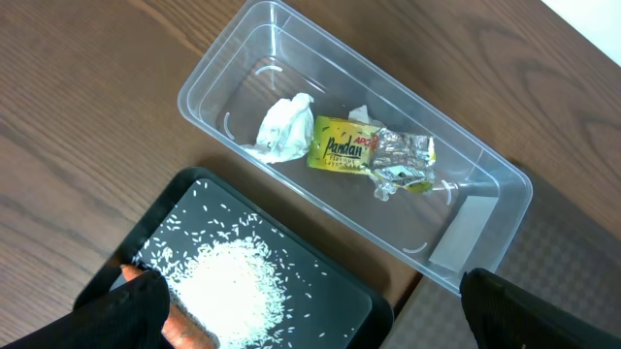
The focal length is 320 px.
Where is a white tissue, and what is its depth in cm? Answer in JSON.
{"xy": [285, 131], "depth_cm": 32.6}
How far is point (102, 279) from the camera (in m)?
0.310
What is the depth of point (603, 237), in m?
0.418
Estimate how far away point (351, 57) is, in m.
0.284
